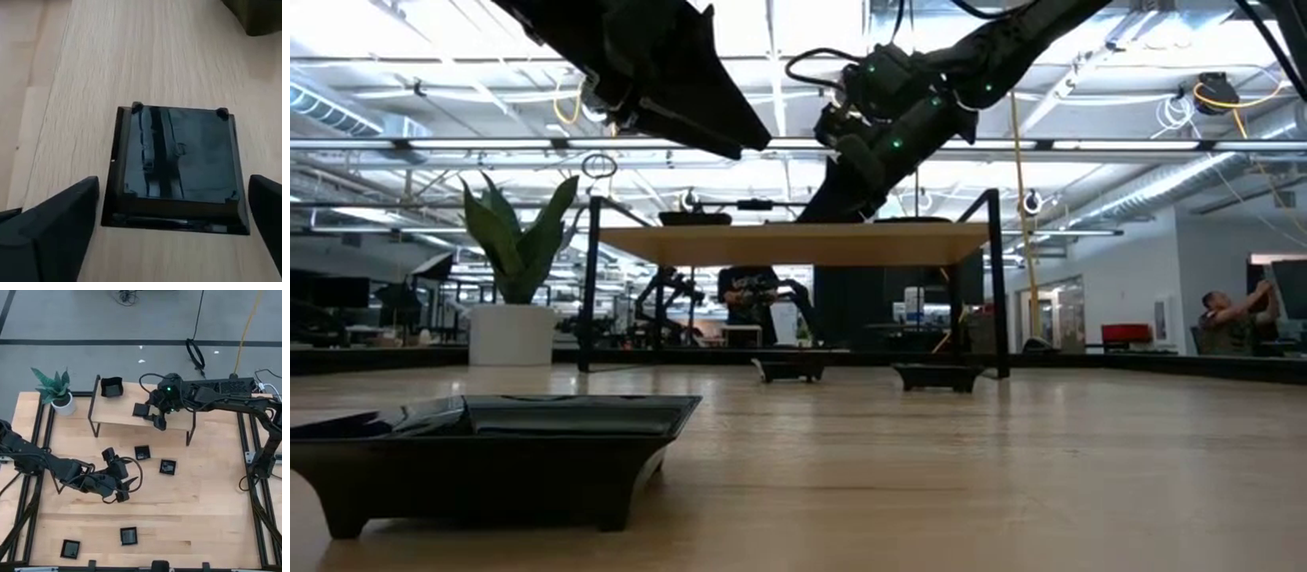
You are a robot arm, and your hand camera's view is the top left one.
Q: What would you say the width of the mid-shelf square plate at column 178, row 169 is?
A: 0.054 m
